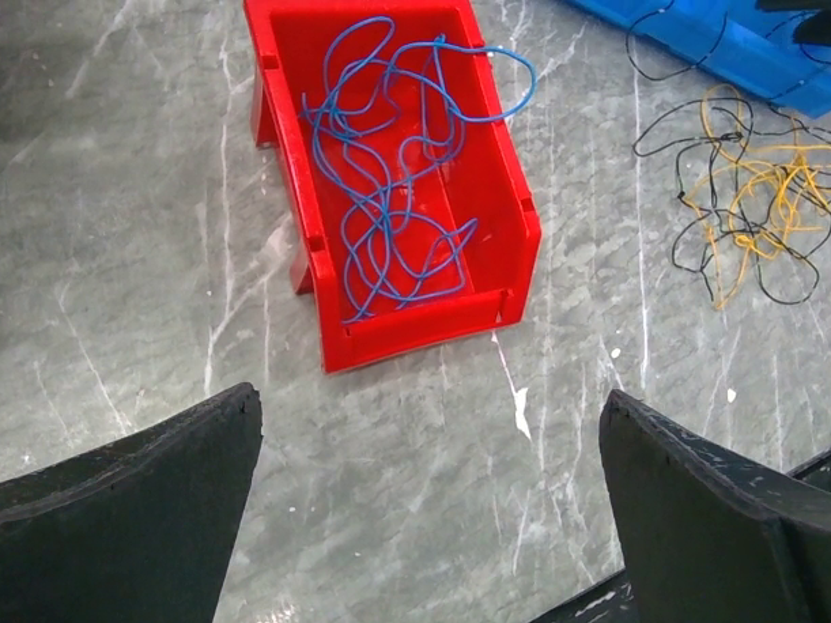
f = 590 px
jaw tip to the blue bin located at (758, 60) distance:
44 centimetres
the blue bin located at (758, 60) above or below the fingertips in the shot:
above
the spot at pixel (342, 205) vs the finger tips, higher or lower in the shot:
higher
